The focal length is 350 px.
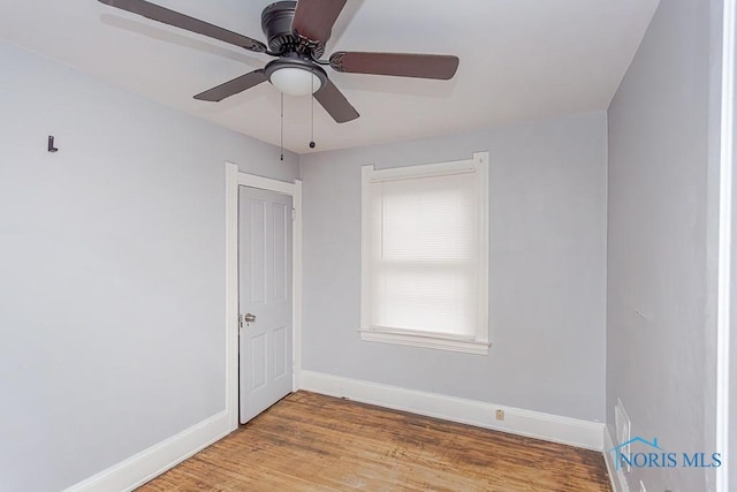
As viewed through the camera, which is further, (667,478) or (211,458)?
(211,458)

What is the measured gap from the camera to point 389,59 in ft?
4.44

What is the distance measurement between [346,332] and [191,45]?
2.70 metres

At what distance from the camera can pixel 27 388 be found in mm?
1786

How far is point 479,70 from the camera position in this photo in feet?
6.50

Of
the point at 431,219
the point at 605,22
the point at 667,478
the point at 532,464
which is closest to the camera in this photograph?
the point at 667,478

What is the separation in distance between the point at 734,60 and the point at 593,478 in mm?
2541

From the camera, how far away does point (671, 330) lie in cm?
126

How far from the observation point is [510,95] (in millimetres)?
2309

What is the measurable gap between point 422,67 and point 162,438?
111 inches

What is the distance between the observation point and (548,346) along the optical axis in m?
2.77

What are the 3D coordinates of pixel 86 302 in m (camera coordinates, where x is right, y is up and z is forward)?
(-1.62, -0.33, 2.03)

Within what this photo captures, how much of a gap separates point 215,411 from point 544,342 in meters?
2.68

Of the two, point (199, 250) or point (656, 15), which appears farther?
point (199, 250)

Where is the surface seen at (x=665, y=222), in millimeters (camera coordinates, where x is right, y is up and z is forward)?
(1130, 88, 1340)

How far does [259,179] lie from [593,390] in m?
3.24

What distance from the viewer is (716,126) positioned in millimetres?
903

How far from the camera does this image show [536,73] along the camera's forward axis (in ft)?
6.63

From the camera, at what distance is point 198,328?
2.70 meters

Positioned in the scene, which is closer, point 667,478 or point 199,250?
point 667,478

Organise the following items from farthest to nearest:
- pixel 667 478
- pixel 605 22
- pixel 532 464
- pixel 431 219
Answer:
pixel 431 219
pixel 532 464
pixel 605 22
pixel 667 478

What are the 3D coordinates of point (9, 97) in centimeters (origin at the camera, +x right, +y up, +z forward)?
(-176, 73, 173)

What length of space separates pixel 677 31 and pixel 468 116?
4.93ft
